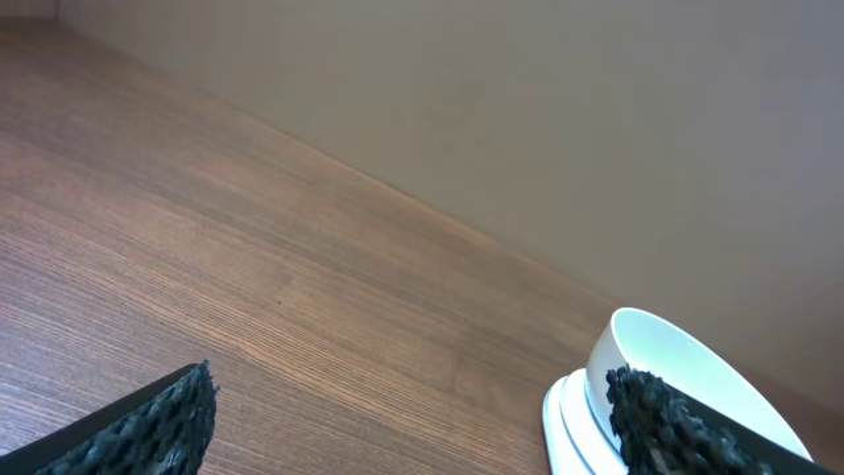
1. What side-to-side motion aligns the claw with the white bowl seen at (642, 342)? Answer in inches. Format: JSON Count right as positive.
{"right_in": 7.8}
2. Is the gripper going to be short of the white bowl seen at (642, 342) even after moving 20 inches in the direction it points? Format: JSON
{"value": false}
